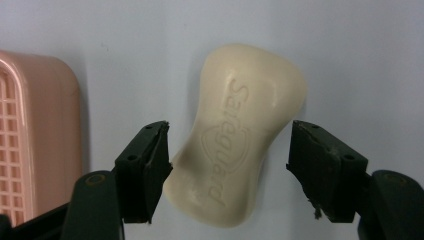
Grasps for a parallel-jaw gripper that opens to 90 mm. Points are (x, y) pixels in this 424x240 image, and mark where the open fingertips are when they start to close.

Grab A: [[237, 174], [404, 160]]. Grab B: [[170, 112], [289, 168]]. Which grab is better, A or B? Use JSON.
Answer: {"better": "B", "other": "finger_hits_object"}

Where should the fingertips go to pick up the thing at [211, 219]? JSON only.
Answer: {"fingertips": [[177, 106], [284, 155]]}

